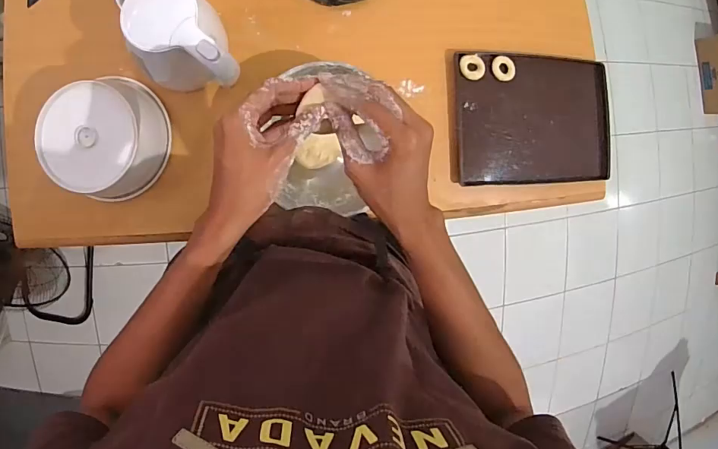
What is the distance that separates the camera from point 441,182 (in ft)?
2.732

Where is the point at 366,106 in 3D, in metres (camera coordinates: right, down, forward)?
(0.008, -0.097, 0.384)

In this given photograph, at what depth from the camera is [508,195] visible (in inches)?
33.54

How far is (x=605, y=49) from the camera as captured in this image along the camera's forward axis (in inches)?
64.76

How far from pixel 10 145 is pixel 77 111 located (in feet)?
0.781

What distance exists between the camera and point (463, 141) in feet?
2.705

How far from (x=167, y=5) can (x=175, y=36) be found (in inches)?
1.74

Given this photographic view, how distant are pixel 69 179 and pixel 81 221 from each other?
15.5 centimetres

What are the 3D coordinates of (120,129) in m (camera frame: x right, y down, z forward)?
(-0.329, -0.131, 0.582)

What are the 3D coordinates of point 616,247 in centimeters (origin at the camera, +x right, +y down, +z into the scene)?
(111.0, 12.3, 177.1)

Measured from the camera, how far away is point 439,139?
0.826m

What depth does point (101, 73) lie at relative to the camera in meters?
0.672

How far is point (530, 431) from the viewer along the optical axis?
354mm

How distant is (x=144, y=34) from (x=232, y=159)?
0.912 feet

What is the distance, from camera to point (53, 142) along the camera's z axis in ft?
1.860

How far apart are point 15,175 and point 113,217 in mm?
208

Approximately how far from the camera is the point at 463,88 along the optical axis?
0.808 metres
